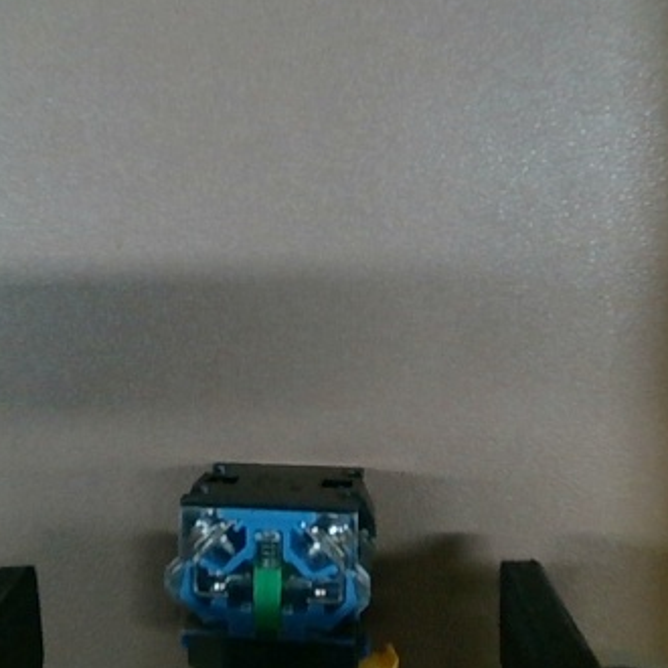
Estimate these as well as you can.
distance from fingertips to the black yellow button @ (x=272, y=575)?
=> about 3 cm
